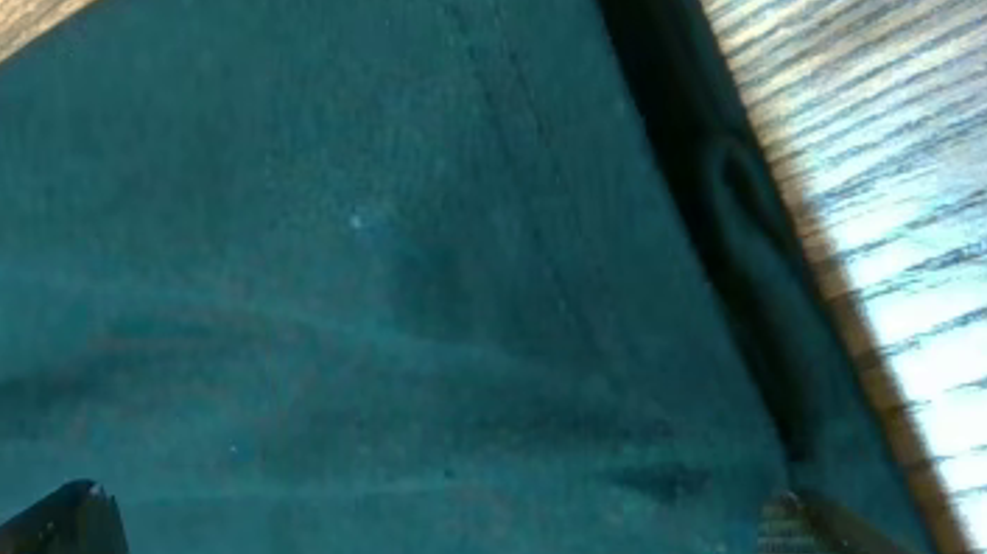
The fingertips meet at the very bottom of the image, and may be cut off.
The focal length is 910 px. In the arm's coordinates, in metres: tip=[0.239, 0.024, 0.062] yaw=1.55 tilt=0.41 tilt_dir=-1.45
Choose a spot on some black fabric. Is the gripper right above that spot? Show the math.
Black fabric: at (510, 331)
Where the gripper would land: (609, 222)
Offset right in the image ≈ -0.014 m
Offset up in the image ≈ -0.020 m
Image right, in the arm's axes = (cos(yaw), sin(yaw)) = (cos(1.55), sin(1.55)) = (0.021, 1.000)
Image up, in the arm's axes = (-sin(yaw), cos(yaw)) = (-1.000, 0.021)
Move = offset right × image right + offset up × image up = -0.014 × (0.021, 1.000) + (-0.020) × (-1.000, 0.021) = (0.020, -0.014) m
Goal = tip + move = (0.239, 0.024) + (0.020, -0.014) = (0.259, 0.010) m
Distance to move = √(0.020² + (-0.014)²) = 0.024 m
Lined up (within 0.02 m)? 0.024 ≥ 0.02, so no
